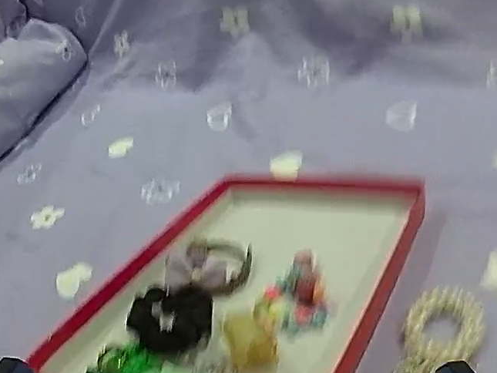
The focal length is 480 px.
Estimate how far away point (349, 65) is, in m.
0.579
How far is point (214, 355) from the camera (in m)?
0.315
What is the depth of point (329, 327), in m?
0.311
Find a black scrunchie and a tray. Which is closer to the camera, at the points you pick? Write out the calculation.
Black scrunchie: at (166, 320), depth ≈ 33.7 cm
Tray: at (358, 223), depth ≈ 40.8 cm
Depths: 33.7 < 40.8
Closer to the camera: black scrunchie
